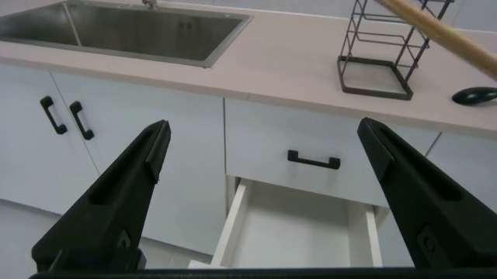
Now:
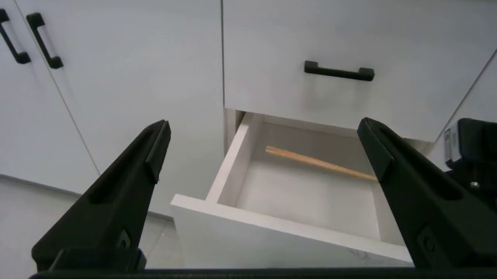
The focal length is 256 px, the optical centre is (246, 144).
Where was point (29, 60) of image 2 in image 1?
[66, 131]
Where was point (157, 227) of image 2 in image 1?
[166, 253]
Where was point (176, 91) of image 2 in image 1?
[187, 160]
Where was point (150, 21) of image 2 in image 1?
[168, 115]
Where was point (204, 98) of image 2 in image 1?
[210, 167]
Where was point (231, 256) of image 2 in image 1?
out of view
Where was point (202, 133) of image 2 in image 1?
[207, 190]
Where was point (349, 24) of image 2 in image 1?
[321, 130]
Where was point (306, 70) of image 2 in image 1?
[289, 158]
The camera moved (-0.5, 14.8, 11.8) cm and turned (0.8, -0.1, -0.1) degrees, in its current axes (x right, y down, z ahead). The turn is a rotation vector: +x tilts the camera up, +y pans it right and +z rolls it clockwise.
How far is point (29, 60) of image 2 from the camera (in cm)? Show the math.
Same point in image 1: (66, 131)
Lens distortion: small
Without the rotation = (66, 131) rotated by (-0.8, 0.1, 0.1) degrees = (67, 134)
Parallax in y = 134 - 60 = 74 px
Pixels from centre = 134 - 144 = -10 px
Depth = (focal length * move down - pixels from centre * move ahead) / parallax = (256 * 14.8 - (-10) * 11.8) / 74 = (3788.8 - (-118)) / 74 = 3906.8 / 74 = 52.8 cm
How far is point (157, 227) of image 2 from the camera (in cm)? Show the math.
Same point in image 1: (166, 253)
Lens distortion: small
Without the rotation = (166, 253) rotated by (-0.8, 0.1, 0.1) degrees = (166, 257)
Parallax in y = 257 - 227 = 30 px
Pixels from centre = 257 - 144 = 113 px
Depth = (focal length * move down - pixels from centre * move ahead) / parallax = (256 * 14.8 - 113 * 11.8) / 30 = (3788.8 - 1333.4) / 30 = 2455.4 / 30 = 81.8 cm
